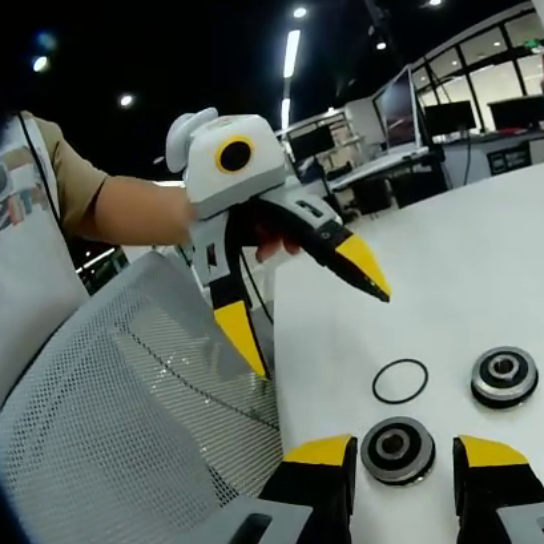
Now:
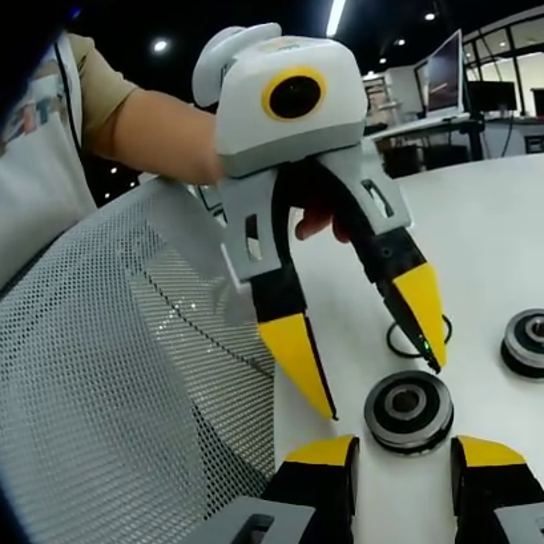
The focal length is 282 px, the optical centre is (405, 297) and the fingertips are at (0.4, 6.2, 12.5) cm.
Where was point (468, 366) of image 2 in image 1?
[444, 405]
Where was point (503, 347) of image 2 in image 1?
[472, 387]
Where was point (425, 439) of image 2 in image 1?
[412, 472]
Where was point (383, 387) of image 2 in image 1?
[374, 434]
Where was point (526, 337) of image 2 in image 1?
[489, 376]
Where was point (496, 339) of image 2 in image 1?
[466, 379]
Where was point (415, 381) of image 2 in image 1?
[399, 425]
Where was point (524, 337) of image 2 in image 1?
[488, 376]
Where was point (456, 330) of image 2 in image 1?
[431, 376]
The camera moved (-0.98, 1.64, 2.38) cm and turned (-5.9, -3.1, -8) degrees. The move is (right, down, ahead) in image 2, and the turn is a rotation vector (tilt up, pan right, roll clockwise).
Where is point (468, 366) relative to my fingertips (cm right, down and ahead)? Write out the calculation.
Match in image 1: (444, 405)
Lens distortion: small
With the camera's turn undone = (444, 405) rotated by (5.9, 3.1, 8) degrees = (445, 379)
Disparity in x = 445 − 468 = -23 px
Pixels from centre = 445 − 405 = 40 px
Depth = (focal length × move right − pixels from centre × move ahead) / disparity = (282 × (-0.98) − 40 × 2.38) / (-23) = (-276.36 − 95.2) / (-23) = -371.56 / (-23) = 16.2 cm
Right of the camera ≈ 3.8 cm
Down from the camera ≈ 4.1 cm
Offset = (right, down, depth) − fingertips = (3.8, 4.1, 16.2) − (0.4, 6.2, 12.5) = (3.4, -2.1, 3.7) cm
Between the fingers? no
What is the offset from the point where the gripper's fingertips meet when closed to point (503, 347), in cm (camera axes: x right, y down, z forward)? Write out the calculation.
Match in image 1: (472, 387)
Lens distortion: small
With the camera's turn undone = (472, 387) rotated by (5.9, 3.1, 8) degrees = (475, 366)
Disparity in x = 475 − 503 = -28 px
Pixels from centre = 475 − 405 = 70 px
Depth = (focal length × move right − pixels from centre × move ahead) / disparity = (282 × (-0.98) − 70 × 2.38) / (-28) = (-276.36 − 166.6) / (-28) = -442.96 / (-28) = 15.8 cm
Right of the camera ≈ 5.8 cm
Down from the camera ≈ 3.0 cm
Offset = (right, down, depth) − fingertips = (5.8, 3.0, 15.8) − (0.4, 6.2, 12.5) = (5.4, -3.2, 3.3) cm
Between the fingers? no
